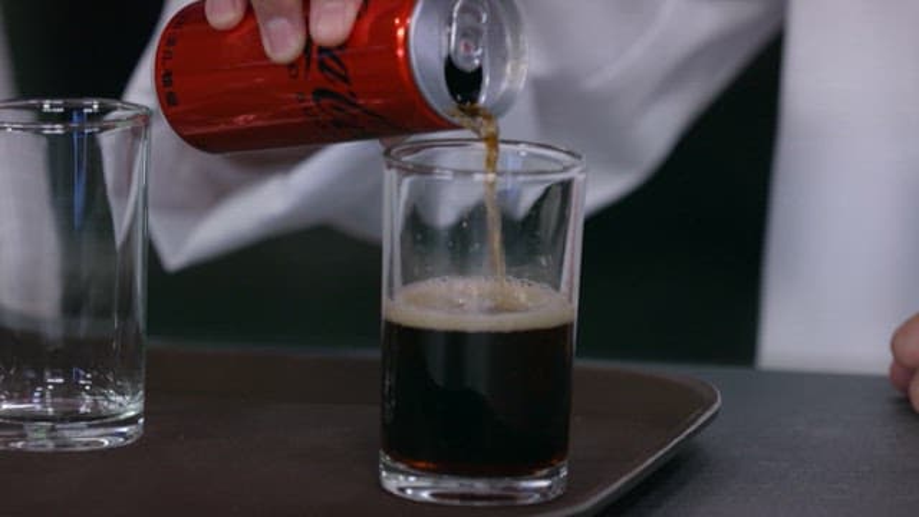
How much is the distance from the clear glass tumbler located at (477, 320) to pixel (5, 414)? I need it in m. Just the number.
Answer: 0.195
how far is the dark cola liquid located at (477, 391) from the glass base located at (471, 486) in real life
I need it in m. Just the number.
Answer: 0.033
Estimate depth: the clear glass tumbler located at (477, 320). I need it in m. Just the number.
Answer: 1.036
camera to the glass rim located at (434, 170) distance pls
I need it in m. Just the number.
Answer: 1.042
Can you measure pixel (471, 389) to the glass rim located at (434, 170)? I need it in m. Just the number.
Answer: 0.075
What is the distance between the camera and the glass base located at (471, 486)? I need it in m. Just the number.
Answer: 1.048
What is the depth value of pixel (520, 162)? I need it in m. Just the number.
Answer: 1.077
